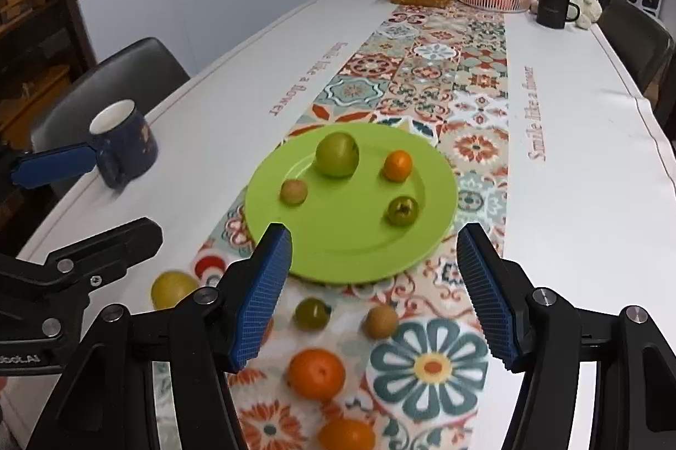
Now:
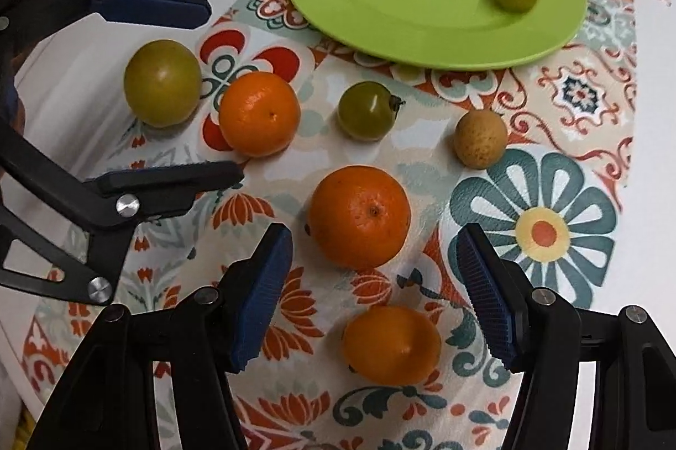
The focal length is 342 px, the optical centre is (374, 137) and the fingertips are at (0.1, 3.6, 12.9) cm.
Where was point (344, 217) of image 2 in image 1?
[307, 375]
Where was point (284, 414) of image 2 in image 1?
out of view
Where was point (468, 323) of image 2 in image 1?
[394, 423]
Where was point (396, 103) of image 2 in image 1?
[329, 309]
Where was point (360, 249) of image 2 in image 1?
[320, 392]
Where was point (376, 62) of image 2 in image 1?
[315, 280]
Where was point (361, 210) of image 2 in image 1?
[315, 371]
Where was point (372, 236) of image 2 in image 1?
[324, 384]
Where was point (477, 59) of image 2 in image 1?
[378, 273]
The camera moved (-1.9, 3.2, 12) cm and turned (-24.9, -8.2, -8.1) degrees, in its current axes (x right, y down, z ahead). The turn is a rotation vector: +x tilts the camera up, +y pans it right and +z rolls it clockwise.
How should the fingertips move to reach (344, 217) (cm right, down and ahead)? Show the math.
In image 1: (307, 375)
Lens distortion: too large to triangulate
Estimated depth: about 12.0 cm
Right of the camera = (x - centre x) * depth / focal length = (344 - 374) * 12.0 / 342 = -1.1 cm
Down from the camera = (y - centre y) * depth / focal length = (217 - 137) * 12.0 / 342 = 2.8 cm
From the fingertips = (right, down, depth) - fingertips = (-1.1, 2.8, 12.0) - (0.1, 3.6, 12.9) = (-1.2, -0.8, -0.9) cm
Between the fingers? yes
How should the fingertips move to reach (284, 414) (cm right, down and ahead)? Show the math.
In image 1: out of view, so can't triangulate
Estimated depth: about 11.1 cm
Right of the camera: about -4.0 cm
Down from the camera: about 12.4 cm
From the fingertips = (right, down, depth) - fingertips = (-4.0, 12.4, 11.1) - (0.1, 3.6, 12.9) = (-4.1, 8.8, -1.8) cm
Between the fingers? no
